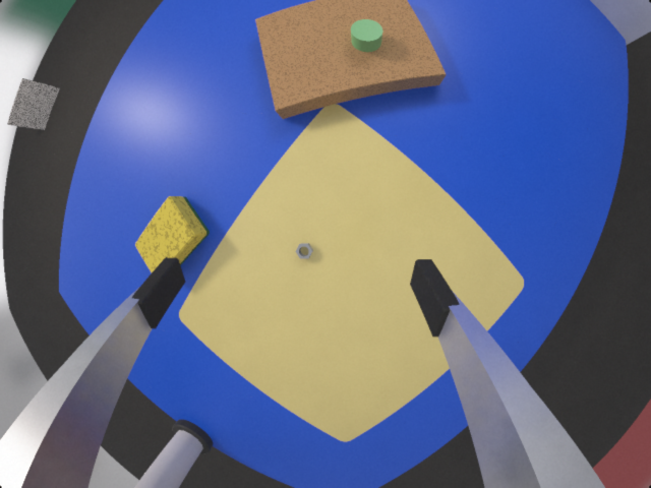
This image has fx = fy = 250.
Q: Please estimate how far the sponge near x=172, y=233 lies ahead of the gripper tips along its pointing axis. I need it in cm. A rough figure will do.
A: 17 cm forward.
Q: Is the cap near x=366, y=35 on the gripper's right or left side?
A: Right, as far as I can tell.
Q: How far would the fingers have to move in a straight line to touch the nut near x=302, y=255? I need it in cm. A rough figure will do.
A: It measures 19 cm.
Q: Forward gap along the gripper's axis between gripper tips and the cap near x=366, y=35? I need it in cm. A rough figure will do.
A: Looks like 20 cm.
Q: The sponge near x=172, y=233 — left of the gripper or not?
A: yes
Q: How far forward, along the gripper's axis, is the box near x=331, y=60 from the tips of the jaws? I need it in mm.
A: That'd be 214 mm.
